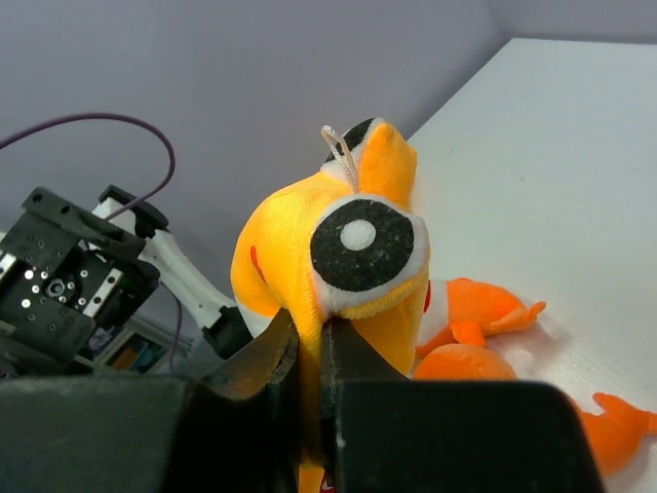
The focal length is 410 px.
closer to viewer pixel column 312, row 151 vs pixel column 102, row 383	pixel column 102, row 383
nearest pick (pixel column 76, row 367, pixel column 438, row 165)	pixel column 76, row 367
pixel column 101, row 171 or pixel column 531, row 147 in front	pixel column 531, row 147
distance from camera to pixel column 175, row 121	77.0 cm
